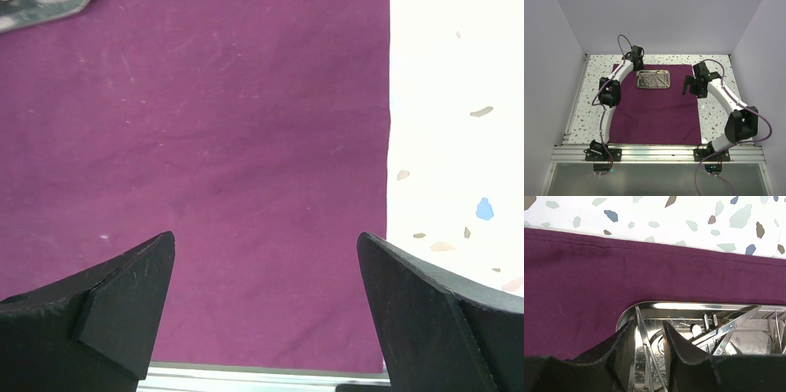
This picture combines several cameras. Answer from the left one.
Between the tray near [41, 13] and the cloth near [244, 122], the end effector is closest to the cloth.
